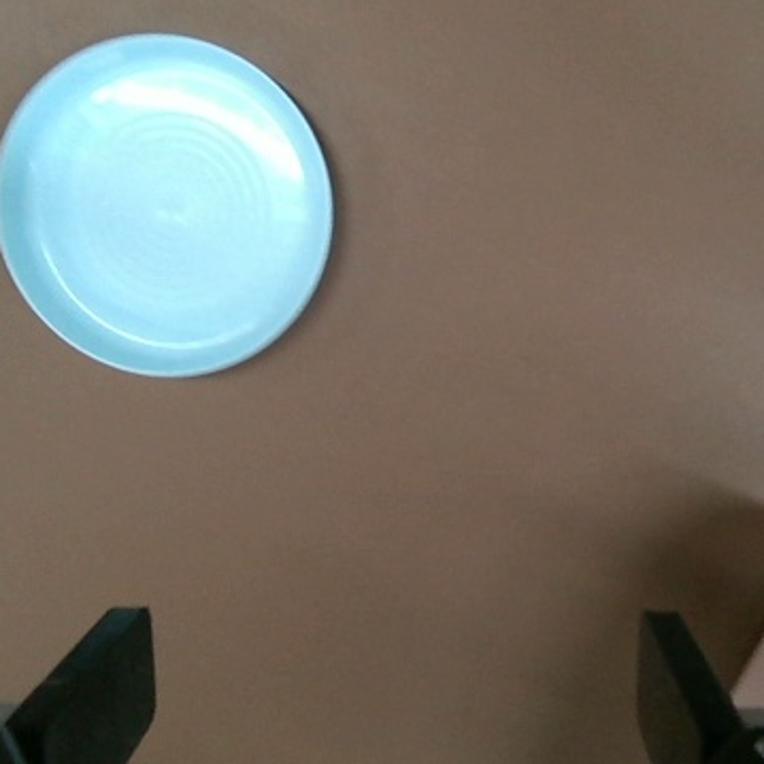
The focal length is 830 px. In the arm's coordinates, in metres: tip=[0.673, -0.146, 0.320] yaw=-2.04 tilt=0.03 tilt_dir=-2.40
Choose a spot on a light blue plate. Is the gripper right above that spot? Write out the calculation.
Light blue plate: pixel (164, 192)
Going straight down, the gripper lands at: (416, 398)
Error right in the image: about -0.139 m
Error up in the image: about 0.121 m
Image right, in the arm's axes = (cos(yaw), sin(yaw)) = (cos(-2.04), sin(-2.04)) = (-0.452, -0.892)
Image up, in the arm's axes = (-sin(yaw), cos(yaw)) = (0.892, -0.452)
Move = error right * image right + error up * image up = -0.139 * (-0.452, -0.892) + 0.121 * (0.892, -0.452) = (0.171, 0.069) m
Target = tip + move = (0.673, -0.146) + (0.171, 0.069) = (0.844, -0.077) m
Length of the move = sqrt(0.171^2 + 0.069^2) = 0.184 m
Lined up (within 0.02 m)? 0.184 >= 0.02, so no
